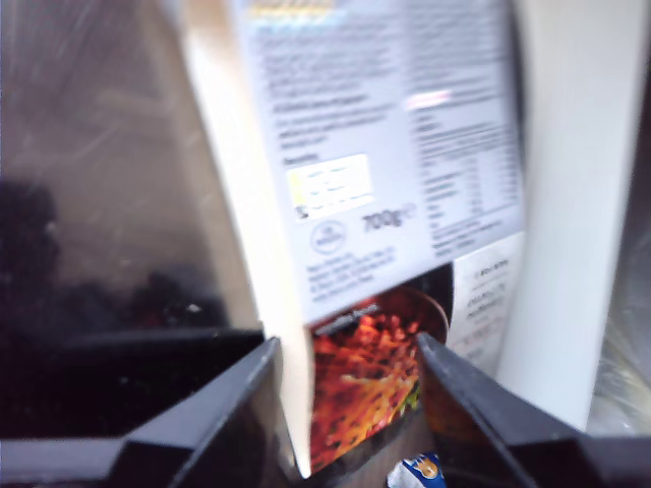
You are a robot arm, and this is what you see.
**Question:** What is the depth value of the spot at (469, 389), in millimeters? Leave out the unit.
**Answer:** 96

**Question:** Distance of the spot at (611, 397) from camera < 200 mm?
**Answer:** No

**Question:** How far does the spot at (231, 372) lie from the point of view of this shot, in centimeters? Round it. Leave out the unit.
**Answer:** 11

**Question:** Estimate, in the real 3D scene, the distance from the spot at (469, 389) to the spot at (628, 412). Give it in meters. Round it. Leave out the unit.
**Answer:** 0.34

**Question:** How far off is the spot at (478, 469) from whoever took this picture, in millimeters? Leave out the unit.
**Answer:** 90

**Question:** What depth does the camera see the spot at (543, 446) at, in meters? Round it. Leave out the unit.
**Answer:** 0.07

